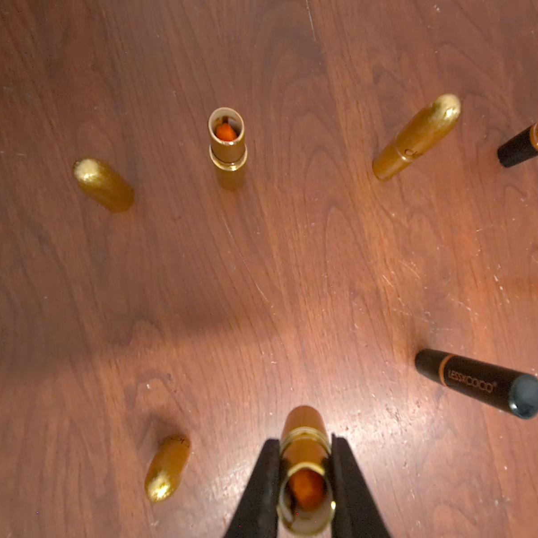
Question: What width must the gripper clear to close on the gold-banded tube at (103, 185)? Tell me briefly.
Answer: Around 17 mm, I'd say.

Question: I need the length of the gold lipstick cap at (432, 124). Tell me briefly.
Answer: It's about 70 mm long.

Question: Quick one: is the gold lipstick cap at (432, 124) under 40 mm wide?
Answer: yes

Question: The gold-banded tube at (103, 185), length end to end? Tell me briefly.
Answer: around 35 mm

